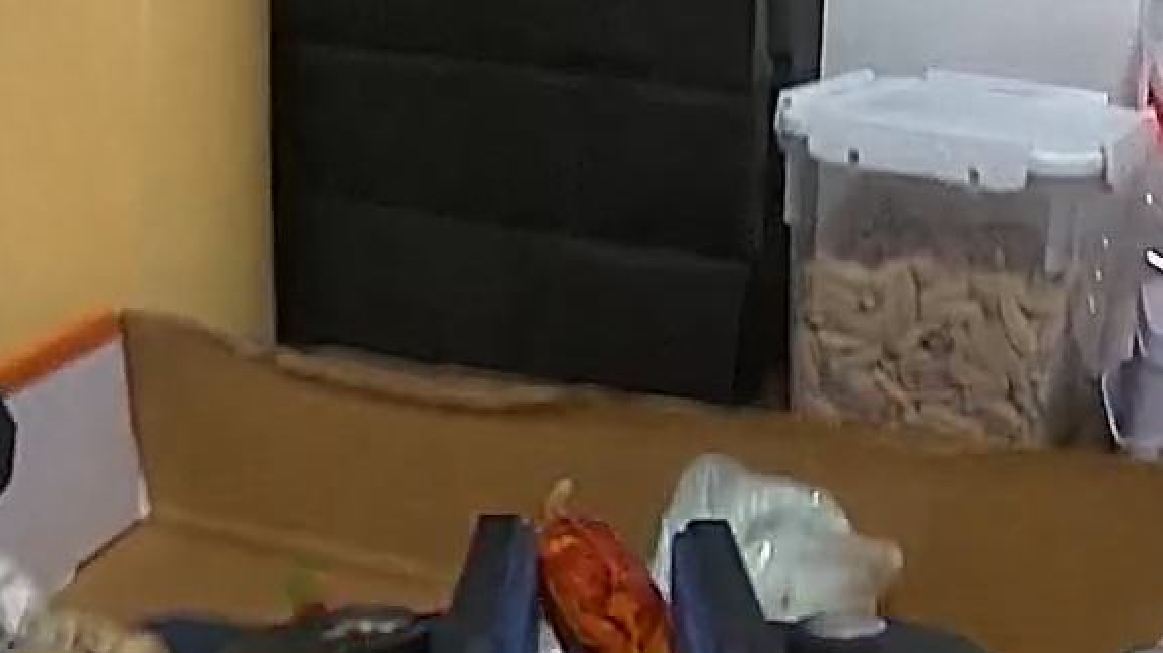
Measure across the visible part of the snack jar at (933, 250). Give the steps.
Actual size ≈ 10.8 cm
Opposite edges: (792, 229), (1093, 275)
Apparent size = √((1093 − 792)² + (275 − 229)²) = 304 px
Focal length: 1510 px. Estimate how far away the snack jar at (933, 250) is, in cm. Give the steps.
Distance = focal length × actual size / apparent size = 1510 × 10.8 / 304 = 53.6 cm
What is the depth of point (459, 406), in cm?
41.4
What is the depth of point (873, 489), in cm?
38.4
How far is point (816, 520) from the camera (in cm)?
36.5
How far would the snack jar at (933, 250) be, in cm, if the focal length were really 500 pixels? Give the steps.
Distance = focal length × actual size / apparent size = 500 × 10.8 / 304 = 17.8 cm
